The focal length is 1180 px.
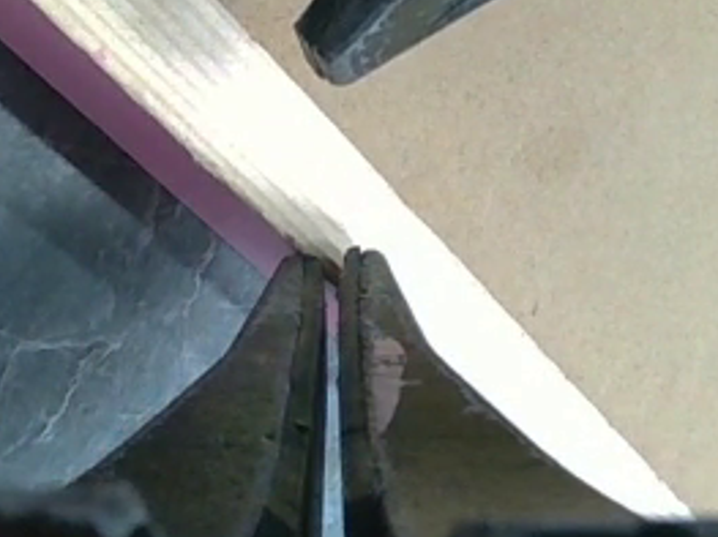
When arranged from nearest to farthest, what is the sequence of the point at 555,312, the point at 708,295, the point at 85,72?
the point at 85,72 < the point at 555,312 < the point at 708,295

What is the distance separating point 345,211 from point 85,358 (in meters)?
0.038

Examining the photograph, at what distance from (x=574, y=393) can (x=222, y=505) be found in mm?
127

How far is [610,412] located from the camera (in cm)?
21.9

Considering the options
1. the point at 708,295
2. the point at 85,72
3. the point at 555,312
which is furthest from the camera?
the point at 708,295

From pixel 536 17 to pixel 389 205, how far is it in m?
0.049

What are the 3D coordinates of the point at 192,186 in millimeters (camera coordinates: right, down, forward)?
(-21, -10, 145)

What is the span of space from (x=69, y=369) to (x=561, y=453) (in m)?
0.084

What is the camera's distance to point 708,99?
22.1cm

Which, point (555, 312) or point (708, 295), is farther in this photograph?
point (708, 295)

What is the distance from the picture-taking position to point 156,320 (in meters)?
0.158

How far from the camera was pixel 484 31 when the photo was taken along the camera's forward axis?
0.576 ft

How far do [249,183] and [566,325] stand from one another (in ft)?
0.277

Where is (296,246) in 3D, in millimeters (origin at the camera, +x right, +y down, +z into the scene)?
(-8, -3, 146)

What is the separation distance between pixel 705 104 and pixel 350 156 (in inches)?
3.89

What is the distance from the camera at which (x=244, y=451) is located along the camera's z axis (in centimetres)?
8.6

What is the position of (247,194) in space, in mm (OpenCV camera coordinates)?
(-13, -9, 139)

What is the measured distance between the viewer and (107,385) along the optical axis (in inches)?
6.08

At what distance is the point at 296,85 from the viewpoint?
0.460 ft

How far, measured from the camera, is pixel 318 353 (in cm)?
11.6

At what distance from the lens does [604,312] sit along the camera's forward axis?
0.693 feet
